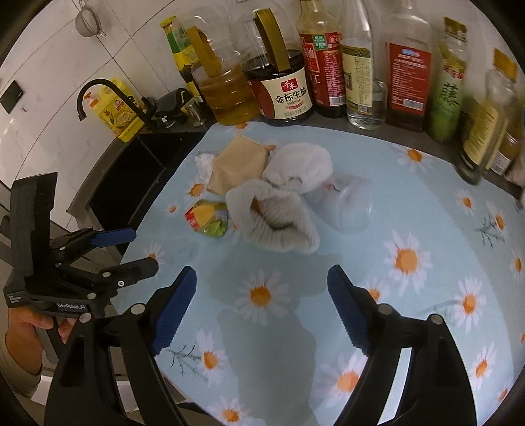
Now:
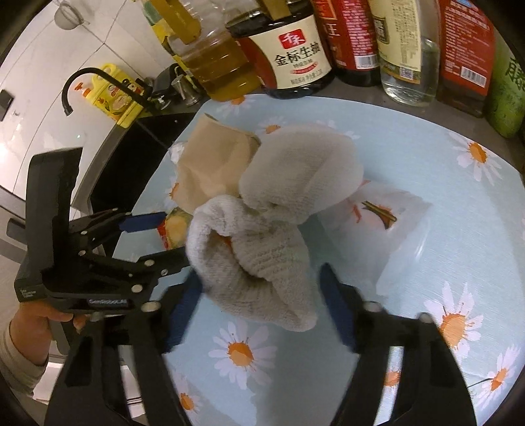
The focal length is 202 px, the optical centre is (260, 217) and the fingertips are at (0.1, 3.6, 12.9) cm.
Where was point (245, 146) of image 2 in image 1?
[262, 154]
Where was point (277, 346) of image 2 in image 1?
[289, 282]
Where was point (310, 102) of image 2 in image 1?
[296, 129]
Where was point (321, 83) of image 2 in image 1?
[305, 115]
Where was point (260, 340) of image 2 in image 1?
[275, 280]
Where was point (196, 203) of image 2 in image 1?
[228, 190]
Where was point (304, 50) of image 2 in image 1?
[295, 93]
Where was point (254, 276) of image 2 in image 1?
[279, 222]
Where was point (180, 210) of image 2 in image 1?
[205, 201]
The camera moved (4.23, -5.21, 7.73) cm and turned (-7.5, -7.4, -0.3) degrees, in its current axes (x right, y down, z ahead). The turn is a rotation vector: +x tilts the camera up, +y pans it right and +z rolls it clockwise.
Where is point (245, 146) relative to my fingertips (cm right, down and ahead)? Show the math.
In image 1: (262, 154)
Lens distortion: small
Without the rotation = (262, 154) rotated by (7.5, 7.4, 0.3) degrees = (290, 123)
Parallax in x = 290 - 245 = 45 px
Pixels from centre = 290 - 260 = 30 px
Depth = (focal length × move right - pixels from centre × move ahead) / parallax = (202 × 4.23 - 30 × 7.73) / 45 = (854.46 - 231.9) / 45 = 622.56 / 45 = 13.8 cm
Right of the camera ≈ -1.0 cm
Down from the camera ≈ -5.1 cm
Offset = (right, down, depth) - fingertips = (-1.0, -5.1, 13.8) - (0.1, 3.6, 12.9) = (-1.1, -8.7, 0.9) cm
Is that point where the fingertips would close? no
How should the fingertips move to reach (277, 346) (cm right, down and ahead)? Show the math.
In image 1: (289, 282)
Lens distortion: too large to triangulate
Depth by eye ≈ 12.4 cm
Right of the camera ≈ 1.3 cm
Down from the camera ≈ 9.3 cm
Offset = (right, down, depth) - fingertips = (1.3, 9.3, 12.4) - (0.1, 3.6, 12.9) = (1.2, 5.7, -0.5) cm
Is that point where the fingertips would close? no
